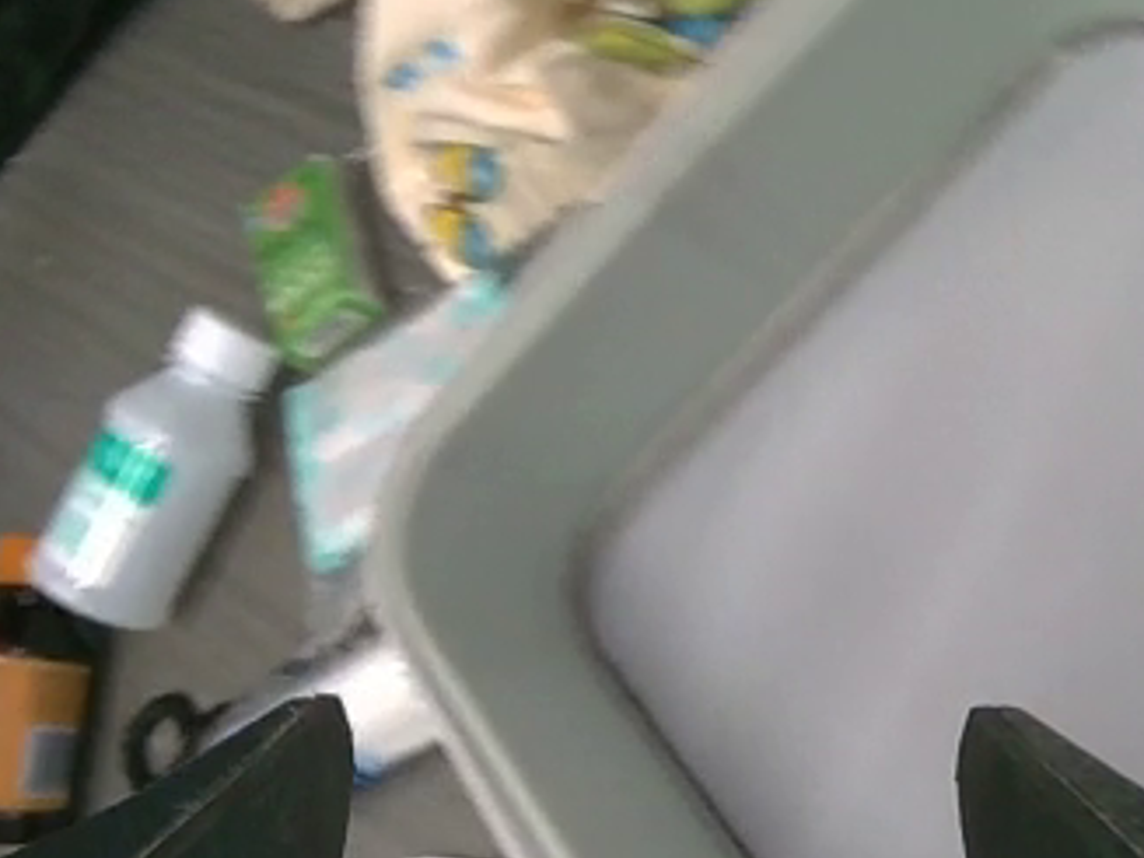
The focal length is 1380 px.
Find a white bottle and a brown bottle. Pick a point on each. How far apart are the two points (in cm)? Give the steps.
White bottle: pixel (148, 492), depth: about 41.7 cm
Brown bottle: pixel (8, 754), depth: about 43.2 cm
Gap across the image: about 9.6 cm
Depth gap = 43.2 - 41.7 = 1.5 cm
Distance = sqrt(gap across the image^2 + depth gap^2) = sqrt(9.6^2 + 1.5^2) = 9.7 cm
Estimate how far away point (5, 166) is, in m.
0.56
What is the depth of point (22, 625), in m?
0.44
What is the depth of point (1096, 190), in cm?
31.7
